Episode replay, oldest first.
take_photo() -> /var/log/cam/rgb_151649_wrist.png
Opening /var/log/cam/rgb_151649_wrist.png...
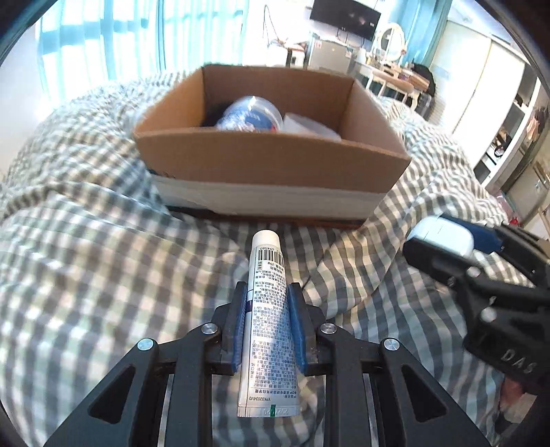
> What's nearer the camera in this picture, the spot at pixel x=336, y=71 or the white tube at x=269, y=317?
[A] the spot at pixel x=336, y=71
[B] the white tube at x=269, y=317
[B]
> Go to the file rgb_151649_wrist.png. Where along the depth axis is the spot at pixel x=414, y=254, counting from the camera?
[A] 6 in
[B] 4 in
[B]
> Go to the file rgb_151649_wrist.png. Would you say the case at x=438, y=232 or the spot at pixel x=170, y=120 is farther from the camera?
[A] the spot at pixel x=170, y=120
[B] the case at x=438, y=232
[A]
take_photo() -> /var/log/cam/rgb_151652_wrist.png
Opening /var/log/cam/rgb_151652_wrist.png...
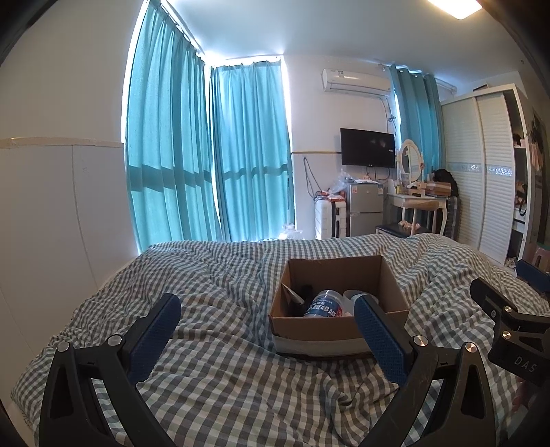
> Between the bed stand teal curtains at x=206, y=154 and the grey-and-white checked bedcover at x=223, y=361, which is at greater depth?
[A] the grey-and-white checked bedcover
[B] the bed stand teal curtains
[B]
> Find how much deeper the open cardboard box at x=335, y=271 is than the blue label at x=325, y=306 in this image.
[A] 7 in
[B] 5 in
[B]
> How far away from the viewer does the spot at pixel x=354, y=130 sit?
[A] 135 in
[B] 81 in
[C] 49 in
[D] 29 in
[B]
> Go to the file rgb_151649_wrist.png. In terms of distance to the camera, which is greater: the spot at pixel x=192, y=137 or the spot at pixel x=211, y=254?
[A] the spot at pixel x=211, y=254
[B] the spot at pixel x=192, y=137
[A]
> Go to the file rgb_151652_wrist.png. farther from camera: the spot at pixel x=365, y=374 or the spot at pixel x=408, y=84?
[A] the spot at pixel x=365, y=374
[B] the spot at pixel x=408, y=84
[B]
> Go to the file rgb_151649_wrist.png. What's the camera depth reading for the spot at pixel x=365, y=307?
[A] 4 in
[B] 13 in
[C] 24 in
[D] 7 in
[D]
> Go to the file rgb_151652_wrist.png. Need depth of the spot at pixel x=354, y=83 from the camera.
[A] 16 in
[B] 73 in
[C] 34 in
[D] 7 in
[B]
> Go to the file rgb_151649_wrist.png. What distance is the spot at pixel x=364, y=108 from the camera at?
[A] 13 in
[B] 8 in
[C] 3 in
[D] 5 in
[B]
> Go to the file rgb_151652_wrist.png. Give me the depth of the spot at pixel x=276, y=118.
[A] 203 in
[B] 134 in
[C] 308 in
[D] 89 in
[D]
